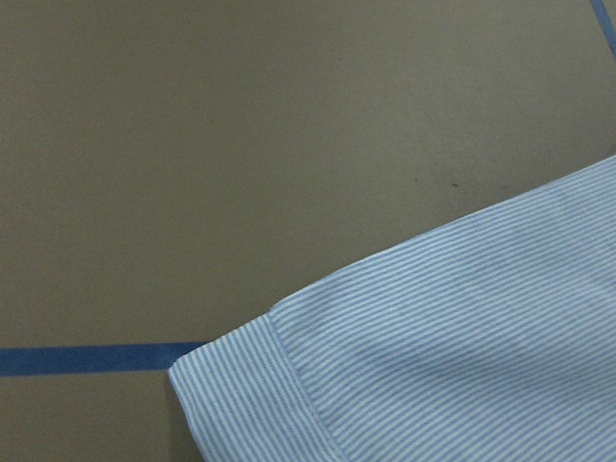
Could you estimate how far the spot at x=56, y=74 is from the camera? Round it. 21 cm
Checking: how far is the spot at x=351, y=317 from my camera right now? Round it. 19 cm
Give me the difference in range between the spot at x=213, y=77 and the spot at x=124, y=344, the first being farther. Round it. 6 cm
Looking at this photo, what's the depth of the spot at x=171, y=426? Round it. 16 cm
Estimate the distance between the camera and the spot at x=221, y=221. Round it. 20 cm
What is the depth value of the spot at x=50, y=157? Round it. 20 cm
